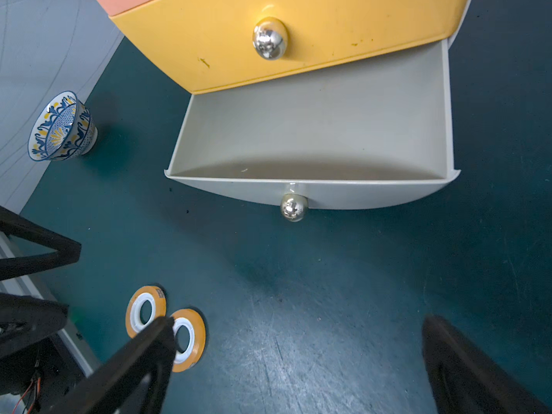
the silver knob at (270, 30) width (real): 2.2 cm.
